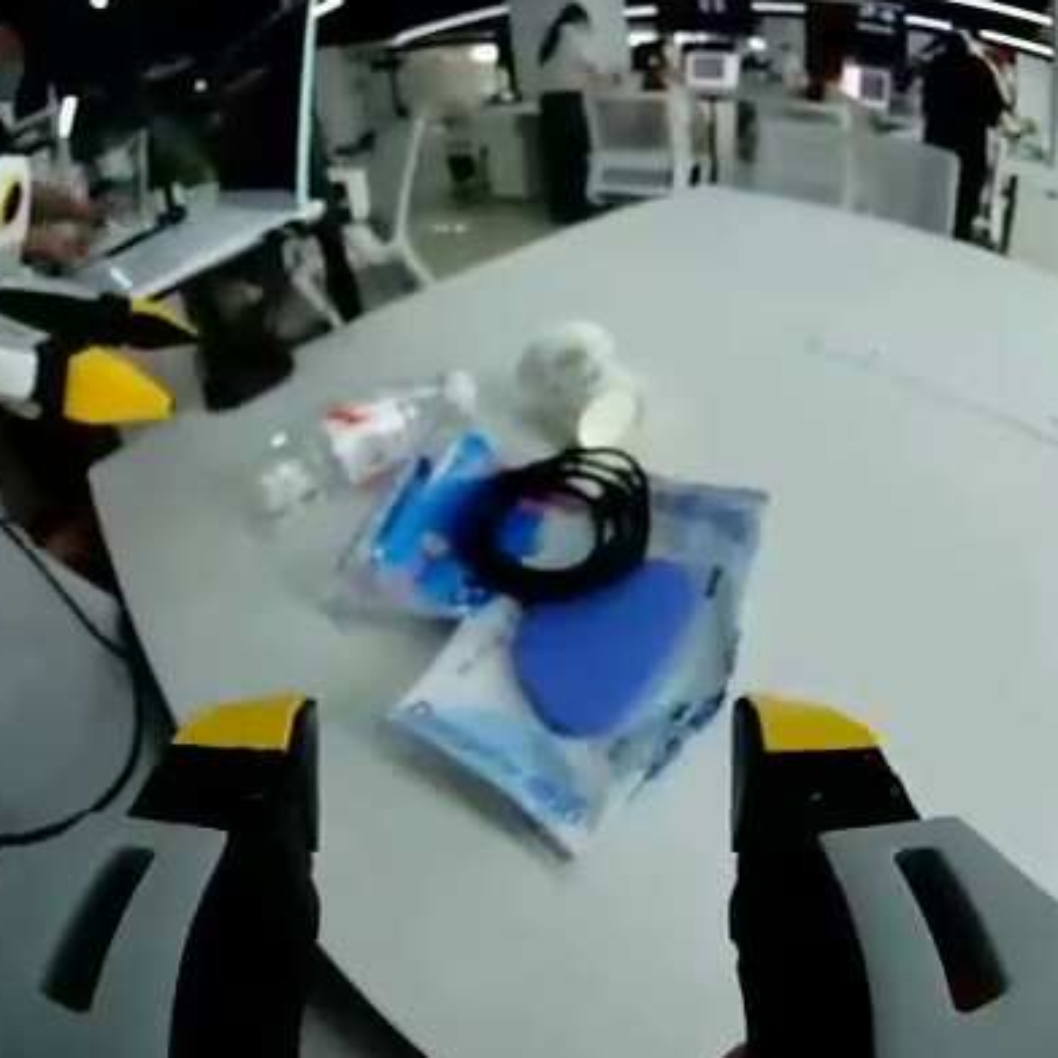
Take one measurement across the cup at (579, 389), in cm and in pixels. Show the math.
Real size: about 6.5 cm
Opposite edges: (541, 416), (617, 365)
Apparent size = sqrt((617 - 541)^2 + (416 - 365)^2) = 92 px
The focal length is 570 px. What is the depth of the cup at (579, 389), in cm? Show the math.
Depth = focal length * real size / apparent size = 570 * 6.5 / 92 = 40.3 cm
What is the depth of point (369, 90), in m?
4.233
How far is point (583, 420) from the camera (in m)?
0.367
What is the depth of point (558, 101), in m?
2.948
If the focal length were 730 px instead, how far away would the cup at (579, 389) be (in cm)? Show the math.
Depth = focal length * real size / apparent size = 730 * 6.5 / 92 = 51.6 cm
